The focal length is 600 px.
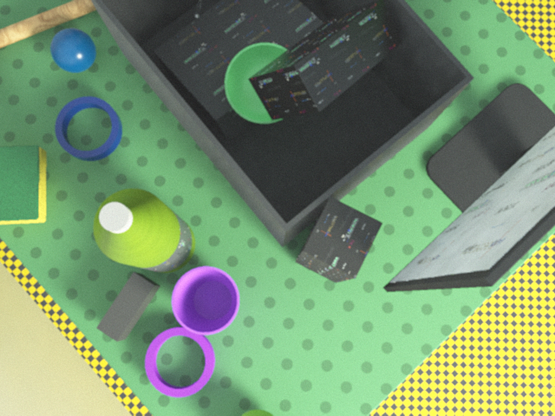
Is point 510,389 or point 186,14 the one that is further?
point 510,389

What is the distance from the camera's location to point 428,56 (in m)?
0.782

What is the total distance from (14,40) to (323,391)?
72.5cm

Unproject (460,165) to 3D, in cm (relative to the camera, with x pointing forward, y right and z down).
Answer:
(93.5, 28.4, -6.6)

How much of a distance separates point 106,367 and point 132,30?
3.334 ft

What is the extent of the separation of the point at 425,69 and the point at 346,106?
0.170 meters

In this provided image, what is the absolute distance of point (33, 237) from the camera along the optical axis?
922 mm

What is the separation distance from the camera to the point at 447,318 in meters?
0.910

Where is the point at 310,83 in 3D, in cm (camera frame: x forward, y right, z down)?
(69.1, 3.7, -14.3)

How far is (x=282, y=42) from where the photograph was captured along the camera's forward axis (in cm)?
86.5

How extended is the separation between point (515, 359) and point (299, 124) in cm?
106.2

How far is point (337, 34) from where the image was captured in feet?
2.341

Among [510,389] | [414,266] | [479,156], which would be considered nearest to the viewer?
[414,266]

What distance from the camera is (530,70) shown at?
970 millimetres

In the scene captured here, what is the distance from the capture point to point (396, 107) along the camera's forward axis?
95.6cm

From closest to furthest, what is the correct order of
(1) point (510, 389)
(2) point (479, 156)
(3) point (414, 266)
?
(3) point (414, 266), (2) point (479, 156), (1) point (510, 389)

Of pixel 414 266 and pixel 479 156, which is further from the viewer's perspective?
pixel 479 156

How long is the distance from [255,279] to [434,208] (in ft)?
0.983

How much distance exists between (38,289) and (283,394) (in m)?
1.001

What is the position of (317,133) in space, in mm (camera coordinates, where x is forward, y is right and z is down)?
(948, 64, -117)

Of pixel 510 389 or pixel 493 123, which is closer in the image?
pixel 493 123

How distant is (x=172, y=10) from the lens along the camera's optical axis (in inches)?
37.09

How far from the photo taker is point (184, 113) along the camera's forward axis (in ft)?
2.538
